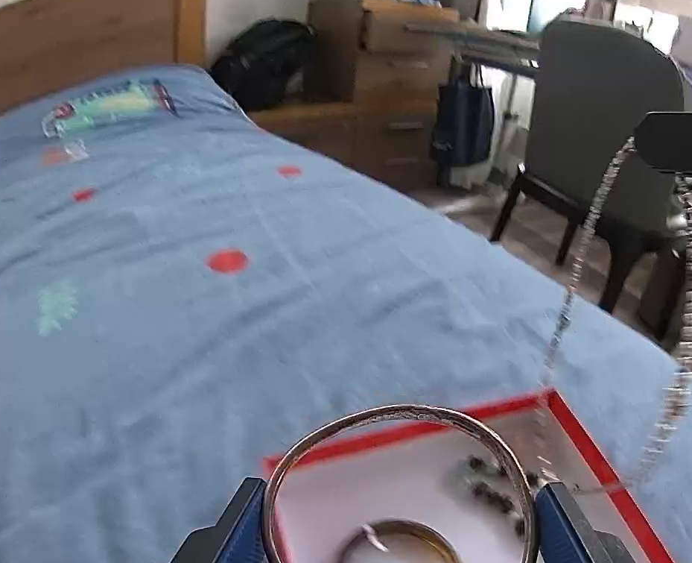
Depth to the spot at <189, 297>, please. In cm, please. About 44.1 cm
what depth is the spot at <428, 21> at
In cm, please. About 154.0 cm
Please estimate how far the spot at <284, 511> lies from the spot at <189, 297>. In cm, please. About 25.4 cm
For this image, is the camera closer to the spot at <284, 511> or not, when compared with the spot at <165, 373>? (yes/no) Yes
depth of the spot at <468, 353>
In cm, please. About 37.0 cm
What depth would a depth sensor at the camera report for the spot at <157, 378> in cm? About 34.4 cm
